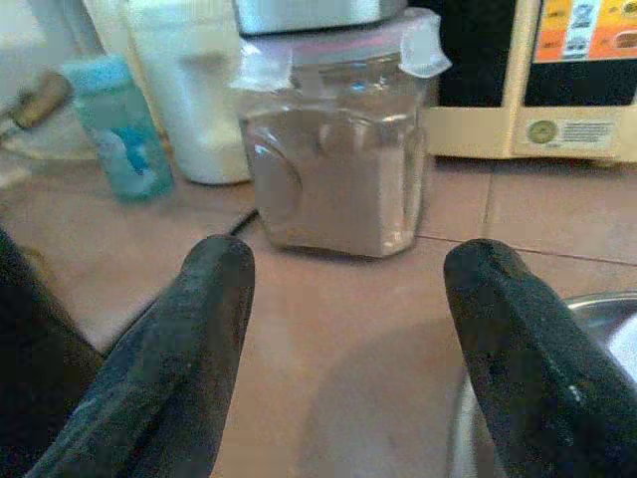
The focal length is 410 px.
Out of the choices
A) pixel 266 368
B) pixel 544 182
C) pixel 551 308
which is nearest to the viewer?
pixel 551 308

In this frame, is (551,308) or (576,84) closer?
(551,308)

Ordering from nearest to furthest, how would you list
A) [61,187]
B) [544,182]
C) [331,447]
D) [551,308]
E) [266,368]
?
[551,308] < [331,447] < [266,368] < [544,182] < [61,187]

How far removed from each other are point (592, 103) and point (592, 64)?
0.027m

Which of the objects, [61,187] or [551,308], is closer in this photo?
[551,308]

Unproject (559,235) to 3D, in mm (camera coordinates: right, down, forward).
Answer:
(163, -4, 272)

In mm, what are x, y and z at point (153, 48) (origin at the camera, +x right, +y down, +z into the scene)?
(-142, -162, 329)

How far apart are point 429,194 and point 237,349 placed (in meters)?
0.279

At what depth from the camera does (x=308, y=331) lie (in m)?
0.234

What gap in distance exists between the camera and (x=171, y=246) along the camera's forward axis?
327 millimetres

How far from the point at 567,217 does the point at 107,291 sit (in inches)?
13.36

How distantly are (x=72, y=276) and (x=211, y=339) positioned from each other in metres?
0.304

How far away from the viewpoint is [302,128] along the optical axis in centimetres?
22.3

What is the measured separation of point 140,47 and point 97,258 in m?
0.184

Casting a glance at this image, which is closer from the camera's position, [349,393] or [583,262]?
[349,393]

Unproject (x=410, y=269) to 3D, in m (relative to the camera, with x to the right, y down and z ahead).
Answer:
(0.058, 0.019, 0.265)

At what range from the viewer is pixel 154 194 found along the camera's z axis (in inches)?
14.98

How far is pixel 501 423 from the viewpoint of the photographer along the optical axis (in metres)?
0.073

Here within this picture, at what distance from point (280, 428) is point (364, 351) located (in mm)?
60

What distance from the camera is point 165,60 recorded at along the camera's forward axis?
0.329 meters

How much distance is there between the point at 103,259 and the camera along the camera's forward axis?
0.326 m

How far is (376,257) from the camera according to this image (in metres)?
0.279

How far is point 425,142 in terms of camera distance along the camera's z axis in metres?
0.238
